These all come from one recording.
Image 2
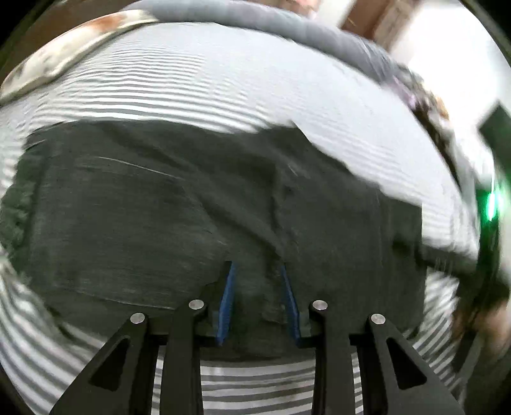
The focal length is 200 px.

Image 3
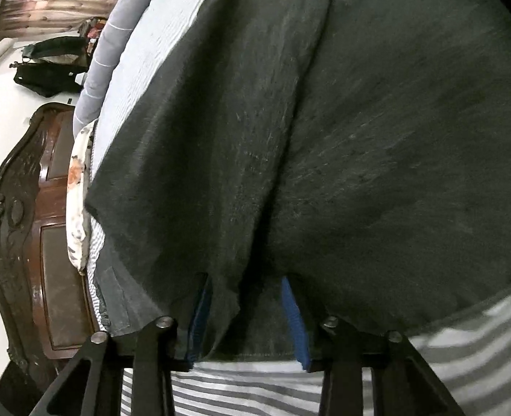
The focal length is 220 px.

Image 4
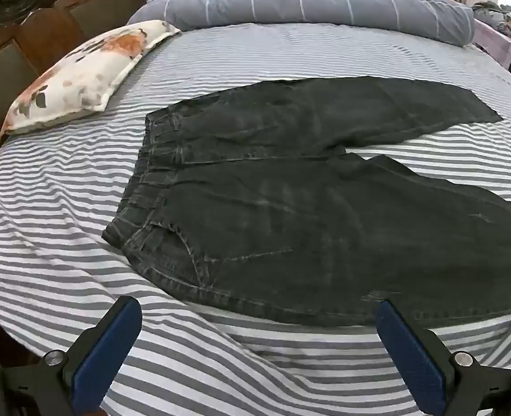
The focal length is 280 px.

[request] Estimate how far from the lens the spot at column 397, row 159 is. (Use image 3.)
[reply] 8 cm.
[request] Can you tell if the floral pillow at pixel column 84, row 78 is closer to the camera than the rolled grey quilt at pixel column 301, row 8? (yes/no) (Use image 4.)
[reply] Yes.
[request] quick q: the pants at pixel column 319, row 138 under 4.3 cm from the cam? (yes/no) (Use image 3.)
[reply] No.
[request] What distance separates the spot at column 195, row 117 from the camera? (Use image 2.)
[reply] 21 cm.
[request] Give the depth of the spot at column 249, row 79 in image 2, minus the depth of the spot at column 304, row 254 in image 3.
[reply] 18 cm.
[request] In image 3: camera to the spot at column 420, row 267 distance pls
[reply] 7 cm.
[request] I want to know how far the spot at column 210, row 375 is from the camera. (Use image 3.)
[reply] 17 cm.
